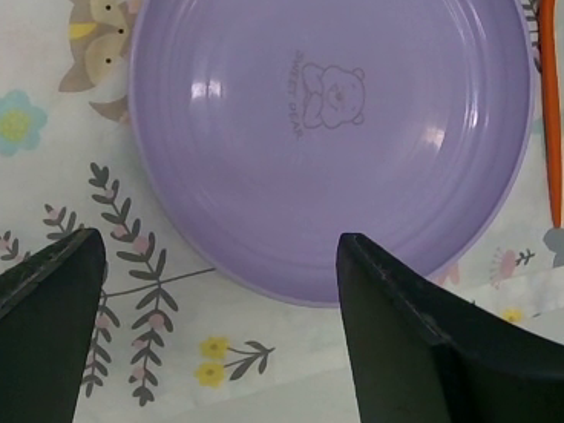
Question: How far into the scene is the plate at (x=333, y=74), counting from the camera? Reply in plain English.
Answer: It's 11.3 inches away.

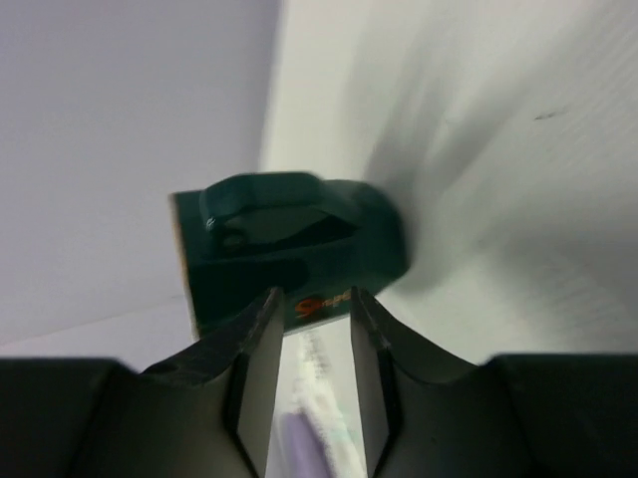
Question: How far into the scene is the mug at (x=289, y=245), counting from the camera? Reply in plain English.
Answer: It's 5.8 inches away.

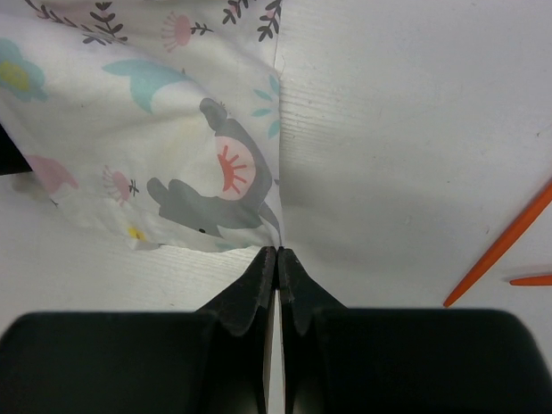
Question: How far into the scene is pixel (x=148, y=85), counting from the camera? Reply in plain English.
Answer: It's 7.4 inches away.

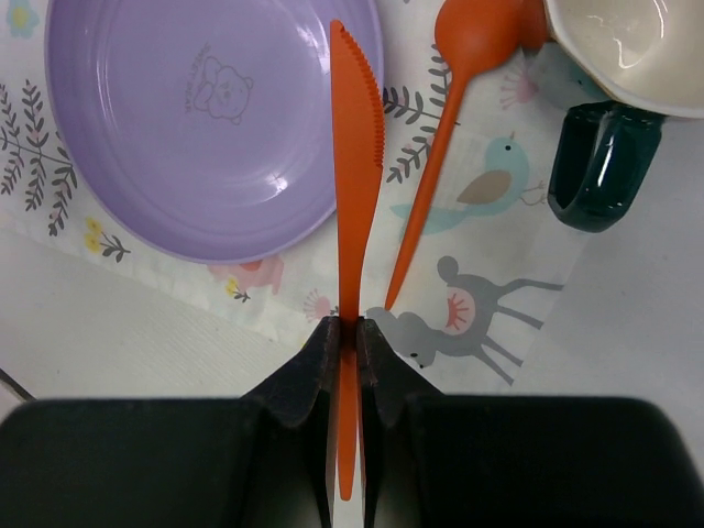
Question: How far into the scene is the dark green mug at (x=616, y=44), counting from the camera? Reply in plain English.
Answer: It's 7.7 inches away.

